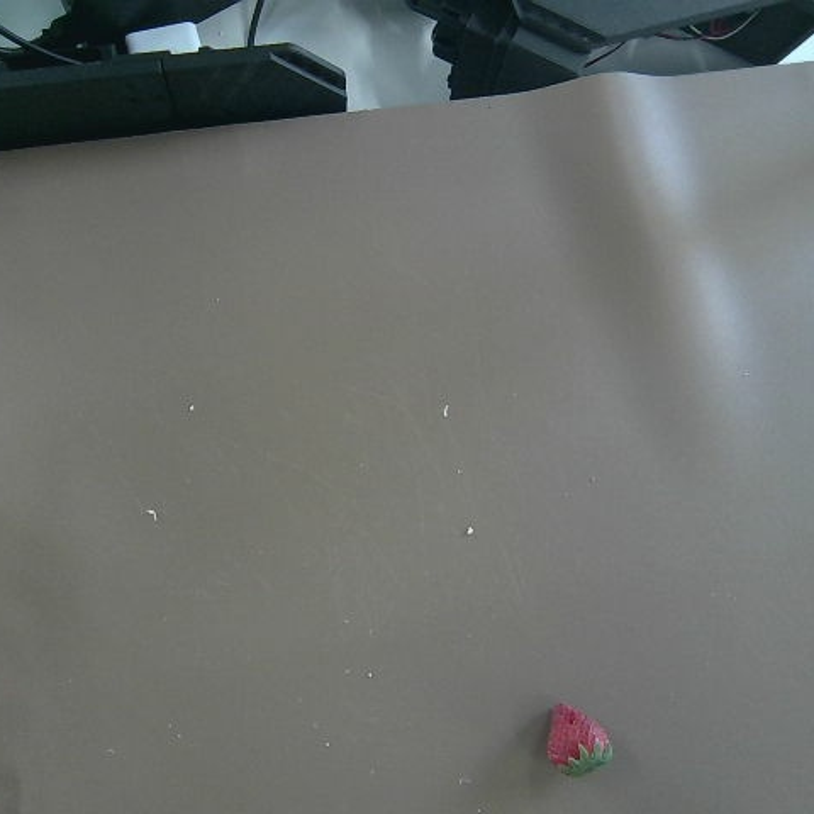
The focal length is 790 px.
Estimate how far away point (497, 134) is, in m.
0.51
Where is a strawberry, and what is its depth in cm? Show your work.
Location: (577, 747)
Edge pixels: (548, 740), (609, 740)
Apparent size = 609 - 548 = 61 px
Real size: about 3.2 cm
Depth = focal length * real size / apparent size = 790 * 3.2 / 61 = 41.4 cm
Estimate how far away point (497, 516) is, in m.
0.46
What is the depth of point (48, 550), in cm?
42.7
